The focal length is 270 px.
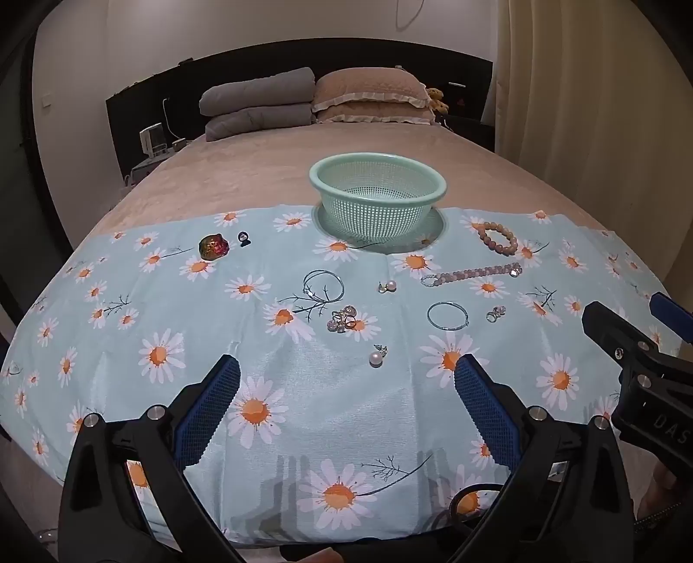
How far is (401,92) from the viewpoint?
1.174 metres

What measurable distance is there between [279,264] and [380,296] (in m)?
0.134

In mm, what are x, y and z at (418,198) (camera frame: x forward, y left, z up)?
(315, -92, 104)

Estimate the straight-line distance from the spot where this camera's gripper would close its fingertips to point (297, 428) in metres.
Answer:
0.109

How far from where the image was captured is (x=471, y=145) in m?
0.929

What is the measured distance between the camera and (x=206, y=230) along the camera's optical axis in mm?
409

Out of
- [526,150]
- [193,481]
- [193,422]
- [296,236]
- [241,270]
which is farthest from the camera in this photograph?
[526,150]

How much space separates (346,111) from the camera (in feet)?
4.149

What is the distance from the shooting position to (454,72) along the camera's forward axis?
54.08 inches

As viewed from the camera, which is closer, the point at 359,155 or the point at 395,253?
the point at 395,253

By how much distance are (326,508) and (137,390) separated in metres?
0.213

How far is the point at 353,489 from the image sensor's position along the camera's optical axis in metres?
0.157

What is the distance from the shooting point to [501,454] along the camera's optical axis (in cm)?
6.1

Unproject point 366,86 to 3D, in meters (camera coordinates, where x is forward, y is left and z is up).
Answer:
(1.169, -0.115, 1.062)

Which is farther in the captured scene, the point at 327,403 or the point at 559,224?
the point at 559,224

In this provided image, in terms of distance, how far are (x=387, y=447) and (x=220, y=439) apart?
137 millimetres

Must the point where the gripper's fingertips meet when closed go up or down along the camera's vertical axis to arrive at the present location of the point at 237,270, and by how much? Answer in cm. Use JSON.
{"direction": "up", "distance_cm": 5.0}

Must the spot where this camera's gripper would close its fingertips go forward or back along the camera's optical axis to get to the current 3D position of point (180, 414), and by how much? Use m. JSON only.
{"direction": "back", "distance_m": 0.065}

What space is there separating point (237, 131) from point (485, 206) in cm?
128.0

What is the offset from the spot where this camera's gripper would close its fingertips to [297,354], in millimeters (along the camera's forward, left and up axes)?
(104, 43, -32)

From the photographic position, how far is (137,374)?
0.206 m

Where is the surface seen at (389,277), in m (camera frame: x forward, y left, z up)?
(0.319, -0.052, 0.005)

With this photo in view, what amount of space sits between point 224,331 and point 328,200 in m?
0.213

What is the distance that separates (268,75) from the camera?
51.51 inches

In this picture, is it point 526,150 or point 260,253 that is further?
point 526,150

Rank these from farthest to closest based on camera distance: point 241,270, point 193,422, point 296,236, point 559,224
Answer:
1. point 559,224
2. point 296,236
3. point 241,270
4. point 193,422

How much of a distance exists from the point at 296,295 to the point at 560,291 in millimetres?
358
